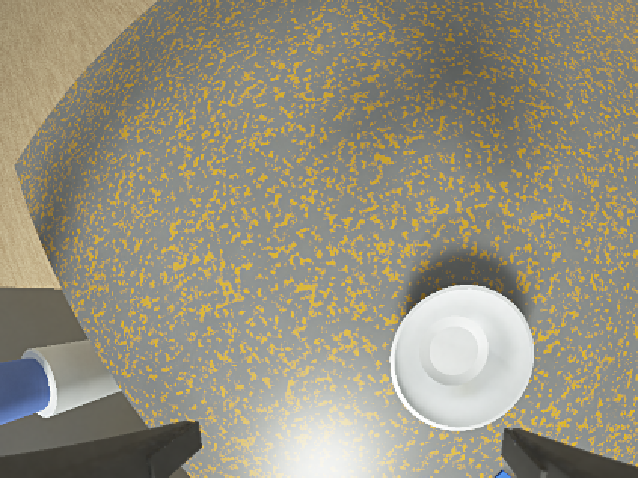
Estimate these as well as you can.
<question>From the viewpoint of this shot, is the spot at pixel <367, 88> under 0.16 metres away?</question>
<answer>No.</answer>
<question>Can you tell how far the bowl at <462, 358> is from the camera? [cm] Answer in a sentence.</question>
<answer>From the viewpoint of this photo, the bowl at <462, 358> is 28.3 centimetres away.</answer>
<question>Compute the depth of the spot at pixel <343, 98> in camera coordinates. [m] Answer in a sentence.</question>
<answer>The distance between the lens and the spot at pixel <343, 98> is 0.339 metres.</answer>
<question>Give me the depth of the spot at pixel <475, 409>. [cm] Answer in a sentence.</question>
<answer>In camera coordinates, the spot at pixel <475, 409> has a depth of 25.3 centimetres.</answer>
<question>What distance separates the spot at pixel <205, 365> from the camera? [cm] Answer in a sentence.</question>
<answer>From the lens, the spot at pixel <205, 365> is about 32.5 centimetres away.</answer>
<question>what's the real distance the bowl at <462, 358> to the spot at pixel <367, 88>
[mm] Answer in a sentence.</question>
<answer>As the crow flies, the bowl at <462, 358> to the spot at pixel <367, 88> is 271 millimetres.</answer>
